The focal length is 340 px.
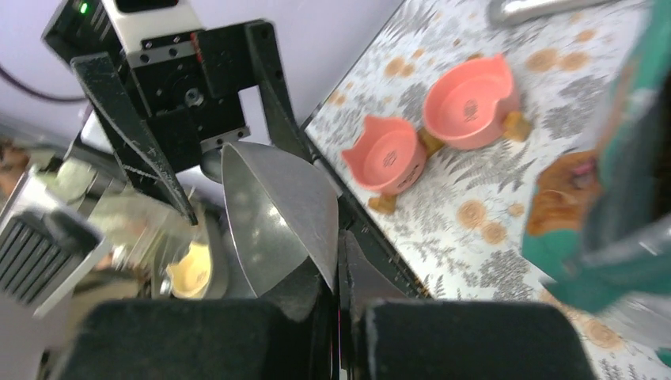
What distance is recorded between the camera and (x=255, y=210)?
0.20 m

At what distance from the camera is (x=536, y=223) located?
0.535 ft

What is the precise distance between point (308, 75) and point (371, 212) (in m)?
0.44

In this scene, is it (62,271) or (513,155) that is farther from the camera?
(62,271)

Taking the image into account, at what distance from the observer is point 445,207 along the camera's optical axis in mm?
494

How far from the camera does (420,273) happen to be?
1.582 feet

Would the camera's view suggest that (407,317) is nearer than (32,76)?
Yes

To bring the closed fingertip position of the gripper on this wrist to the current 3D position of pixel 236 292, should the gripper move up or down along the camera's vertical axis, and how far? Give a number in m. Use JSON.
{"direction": "down", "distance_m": 0.206}

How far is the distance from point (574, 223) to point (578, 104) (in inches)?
14.39

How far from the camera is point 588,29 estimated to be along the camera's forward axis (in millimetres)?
448

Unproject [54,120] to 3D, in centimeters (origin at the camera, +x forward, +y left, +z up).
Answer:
(68.0, 57.0, 14.7)

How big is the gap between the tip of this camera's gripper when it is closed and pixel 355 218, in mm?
459

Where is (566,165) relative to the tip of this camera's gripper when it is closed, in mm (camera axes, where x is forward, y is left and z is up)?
(59, -141, 36)

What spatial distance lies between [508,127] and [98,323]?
1.584 ft

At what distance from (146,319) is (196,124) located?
27.8cm

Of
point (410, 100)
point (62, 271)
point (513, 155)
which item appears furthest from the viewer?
point (62, 271)

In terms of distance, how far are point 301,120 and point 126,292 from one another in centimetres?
219.8

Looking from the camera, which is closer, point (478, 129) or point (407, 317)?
point (407, 317)

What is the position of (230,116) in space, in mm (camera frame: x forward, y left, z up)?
(296, 94, 67)

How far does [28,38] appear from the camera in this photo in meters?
0.59

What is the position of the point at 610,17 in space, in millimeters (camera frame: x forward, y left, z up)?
(435, -349, 226)

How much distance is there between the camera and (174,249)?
0.91m

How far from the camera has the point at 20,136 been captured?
66.8 centimetres

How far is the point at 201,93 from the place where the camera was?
0.901 feet

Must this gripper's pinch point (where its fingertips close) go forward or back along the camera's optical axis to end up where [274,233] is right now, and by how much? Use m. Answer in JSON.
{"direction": "forward", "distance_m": 0.044}

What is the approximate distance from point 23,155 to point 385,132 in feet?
2.43

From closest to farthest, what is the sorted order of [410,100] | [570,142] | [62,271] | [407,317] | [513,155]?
1. [407,317]
2. [570,142]
3. [513,155]
4. [410,100]
5. [62,271]
